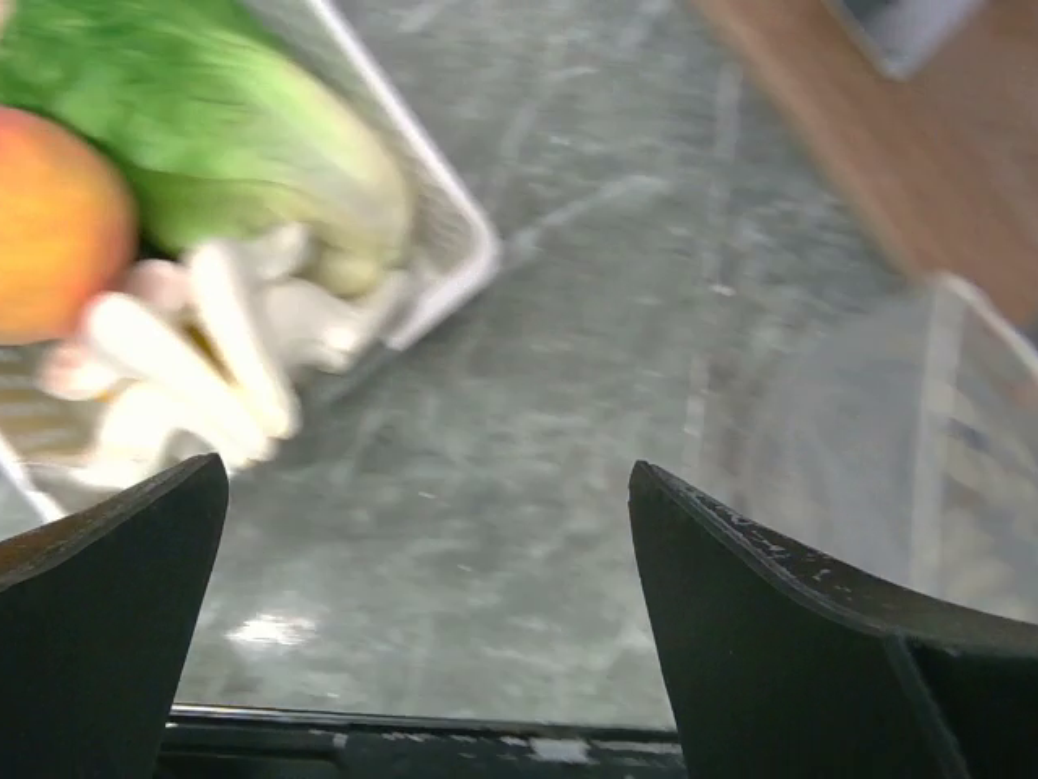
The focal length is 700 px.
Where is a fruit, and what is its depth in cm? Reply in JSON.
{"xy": [5, 202], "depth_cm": 21.6}
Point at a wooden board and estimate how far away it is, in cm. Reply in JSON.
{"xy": [980, 154], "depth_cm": 42.7}
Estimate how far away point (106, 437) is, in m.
0.251
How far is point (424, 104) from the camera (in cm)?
37.8
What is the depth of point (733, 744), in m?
0.094
